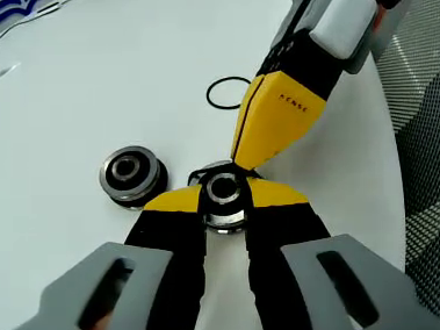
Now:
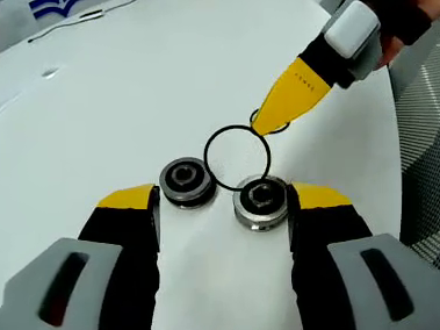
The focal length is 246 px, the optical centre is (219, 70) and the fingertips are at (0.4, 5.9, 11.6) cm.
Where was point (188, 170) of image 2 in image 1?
[130, 163]
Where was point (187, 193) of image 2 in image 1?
[130, 191]
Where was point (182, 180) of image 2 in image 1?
[124, 175]
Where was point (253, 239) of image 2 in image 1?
[221, 243]
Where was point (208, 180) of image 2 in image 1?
[154, 174]
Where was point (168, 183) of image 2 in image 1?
[109, 179]
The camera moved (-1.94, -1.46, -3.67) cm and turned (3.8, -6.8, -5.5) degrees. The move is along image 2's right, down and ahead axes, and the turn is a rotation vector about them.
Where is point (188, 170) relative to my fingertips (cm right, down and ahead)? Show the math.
Same point in image 1: (130, 163)
Lens distortion: too large to triangulate
Depth by eye ≈ 17.9 cm
Right of the camera ≈ -2.4 cm
Down from the camera ≈ 7.8 cm
Offset = (right, down, depth) - fingertips = (-2.4, 7.8, 17.9) - (0.4, 5.9, 11.6) = (-2.8, 1.9, 6.3) cm
Between the fingers? no
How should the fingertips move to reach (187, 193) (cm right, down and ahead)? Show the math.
Same point in image 1: (130, 191)
Lens distortion: too large to triangulate
Depth by eye ≈ 16.2 cm
Right of the camera ≈ -2.3 cm
Down from the camera ≈ 8.9 cm
Offset = (right, down, depth) - fingertips = (-2.3, 8.9, 16.2) - (0.4, 5.9, 11.6) = (-2.7, 3.0, 4.6) cm
Between the fingers? no
